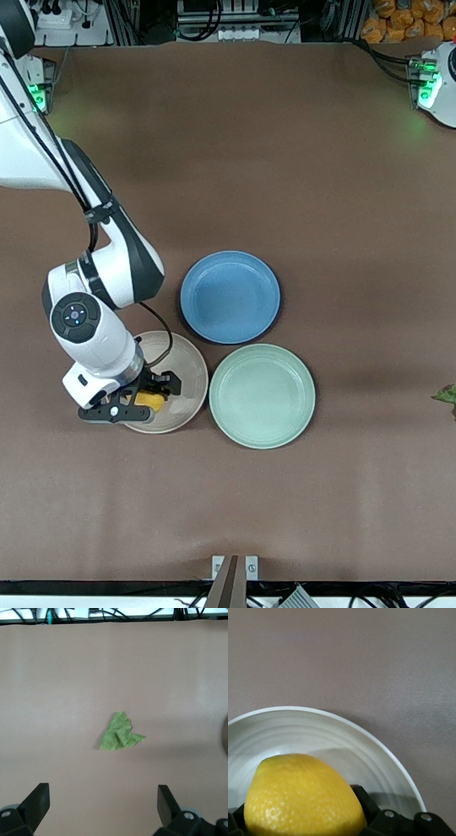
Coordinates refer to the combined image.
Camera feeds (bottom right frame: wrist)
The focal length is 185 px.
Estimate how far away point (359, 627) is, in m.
0.153
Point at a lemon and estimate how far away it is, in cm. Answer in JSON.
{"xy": [306, 795], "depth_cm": 10.1}
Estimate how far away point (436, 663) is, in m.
0.144
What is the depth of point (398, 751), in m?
0.147
